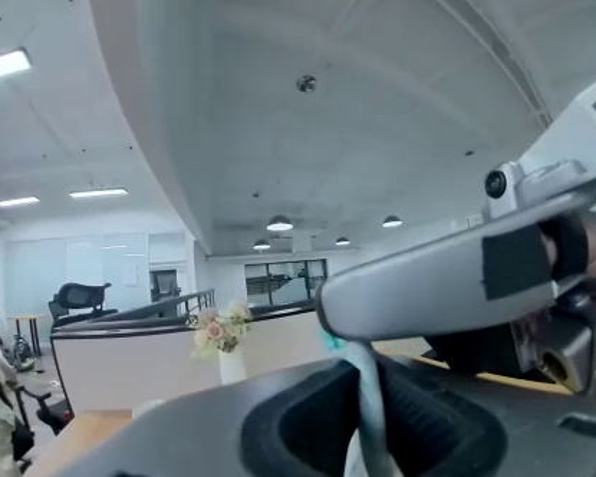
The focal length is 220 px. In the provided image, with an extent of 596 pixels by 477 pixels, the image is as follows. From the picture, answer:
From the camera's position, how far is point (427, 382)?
0.207 feet

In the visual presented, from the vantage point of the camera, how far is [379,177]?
15.415ft

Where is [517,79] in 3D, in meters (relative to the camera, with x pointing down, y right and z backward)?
(-2.242, 2.678, -1.528)

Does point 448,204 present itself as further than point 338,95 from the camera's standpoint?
Yes

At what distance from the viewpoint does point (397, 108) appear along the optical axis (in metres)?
2.747

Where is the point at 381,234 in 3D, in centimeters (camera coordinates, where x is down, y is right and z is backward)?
(-12.6, 248.6, -618.4)

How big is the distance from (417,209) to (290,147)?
153.43 inches

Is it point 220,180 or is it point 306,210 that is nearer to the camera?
point 220,180

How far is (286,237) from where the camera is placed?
6.632 m

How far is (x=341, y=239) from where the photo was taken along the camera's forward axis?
647.9 cm

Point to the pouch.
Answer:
(372,460)

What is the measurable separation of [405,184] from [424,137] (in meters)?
1.818

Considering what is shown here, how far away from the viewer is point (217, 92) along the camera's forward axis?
101.14 inches

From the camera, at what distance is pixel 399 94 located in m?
2.480

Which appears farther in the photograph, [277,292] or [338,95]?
[277,292]

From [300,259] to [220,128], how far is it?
4281mm

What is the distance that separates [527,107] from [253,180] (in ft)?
17.802

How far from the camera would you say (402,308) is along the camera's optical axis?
60mm
